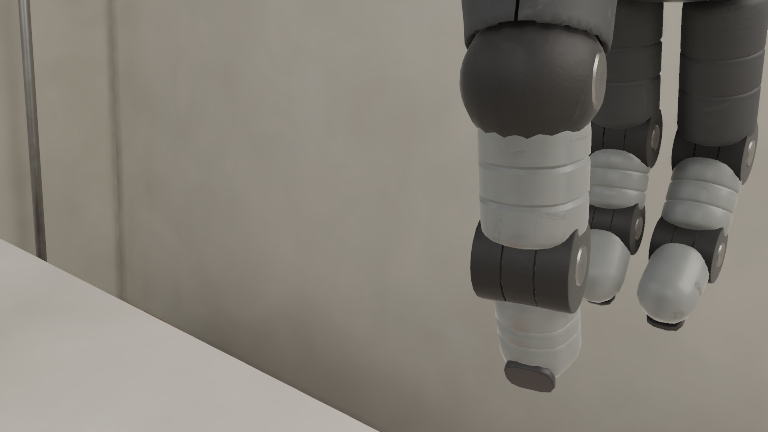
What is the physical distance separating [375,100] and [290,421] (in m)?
1.262

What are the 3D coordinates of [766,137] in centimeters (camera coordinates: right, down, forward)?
(71.5, -14.7, 119.1)

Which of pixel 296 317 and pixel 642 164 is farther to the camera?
pixel 296 317

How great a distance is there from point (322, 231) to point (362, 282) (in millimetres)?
207

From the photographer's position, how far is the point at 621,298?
1408mm

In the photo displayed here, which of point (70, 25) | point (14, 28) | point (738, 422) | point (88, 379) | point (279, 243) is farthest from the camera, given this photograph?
point (70, 25)

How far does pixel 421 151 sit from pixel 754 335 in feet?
2.826

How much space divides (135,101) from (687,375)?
211.4 centimetres

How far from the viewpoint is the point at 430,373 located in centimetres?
177.5

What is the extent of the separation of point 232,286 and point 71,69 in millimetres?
1040

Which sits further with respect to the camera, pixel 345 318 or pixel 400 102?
pixel 345 318

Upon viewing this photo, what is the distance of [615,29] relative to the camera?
0.664ft

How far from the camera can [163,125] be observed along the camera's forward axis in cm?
238.6

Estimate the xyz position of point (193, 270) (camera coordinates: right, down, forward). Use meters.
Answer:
(-0.719, 0.206, 2.408)

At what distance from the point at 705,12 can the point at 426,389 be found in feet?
5.556

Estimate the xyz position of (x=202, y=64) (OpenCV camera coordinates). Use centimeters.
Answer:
(-62.3, -52.0, 218.9)

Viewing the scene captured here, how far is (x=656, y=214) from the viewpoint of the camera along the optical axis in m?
1.335

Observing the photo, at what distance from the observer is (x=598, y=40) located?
136 millimetres

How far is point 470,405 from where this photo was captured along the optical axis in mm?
1706

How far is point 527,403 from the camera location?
5.238ft

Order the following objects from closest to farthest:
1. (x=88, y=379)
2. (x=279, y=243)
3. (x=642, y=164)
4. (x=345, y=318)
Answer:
1. (x=642, y=164)
2. (x=88, y=379)
3. (x=345, y=318)
4. (x=279, y=243)

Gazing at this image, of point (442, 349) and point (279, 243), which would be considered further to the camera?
point (279, 243)

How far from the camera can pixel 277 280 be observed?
2117 mm
